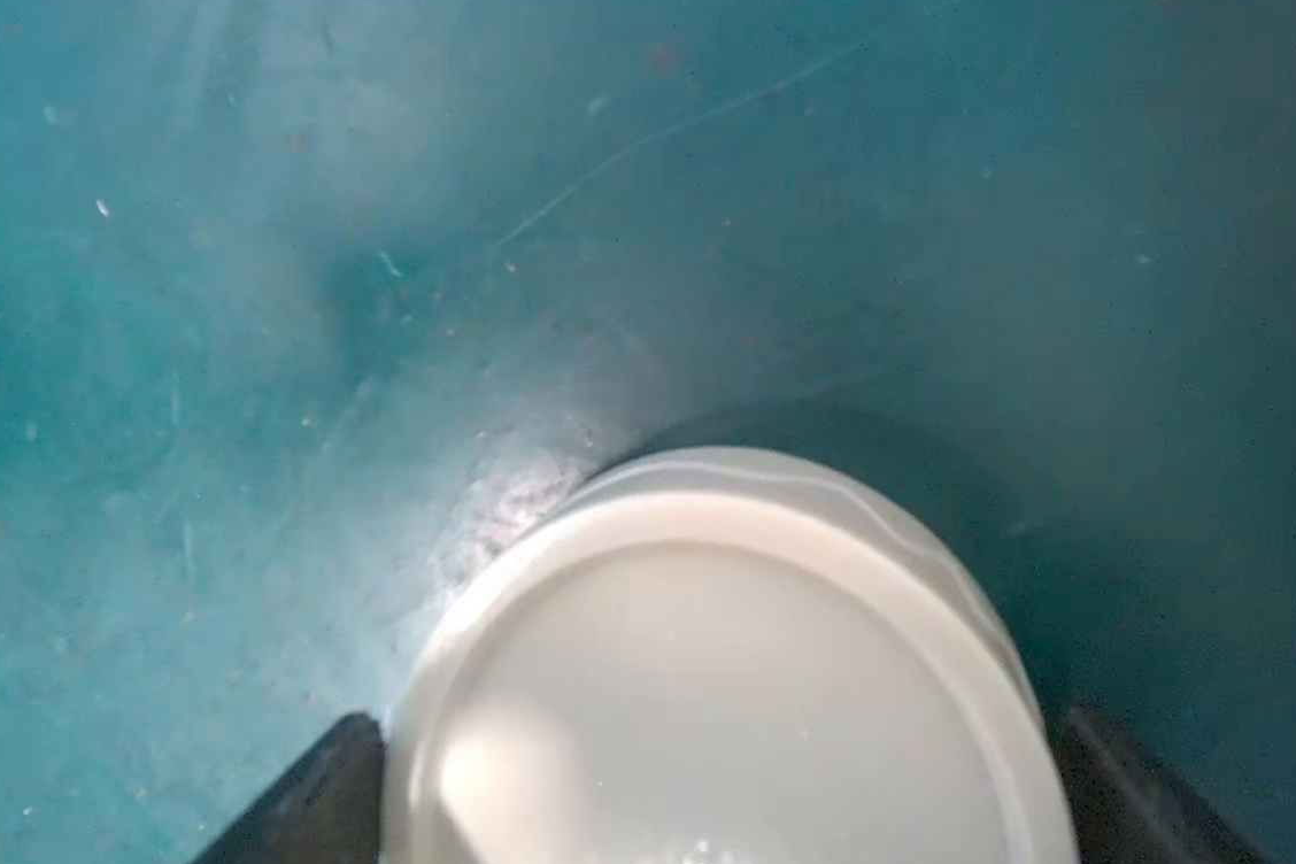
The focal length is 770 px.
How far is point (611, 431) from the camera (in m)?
0.106
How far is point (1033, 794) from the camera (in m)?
0.076
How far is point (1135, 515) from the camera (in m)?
0.094
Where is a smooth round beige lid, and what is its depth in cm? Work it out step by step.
Location: (730, 826)
Opposite edges: (393, 752), (1046, 752)
Span in pixels = 1046 - 393 = 653 px
True span: about 7.2 cm
Distance from the camera = focal length * true span / span in pixels = 770 * 7.2 / 653 = 8.5 cm
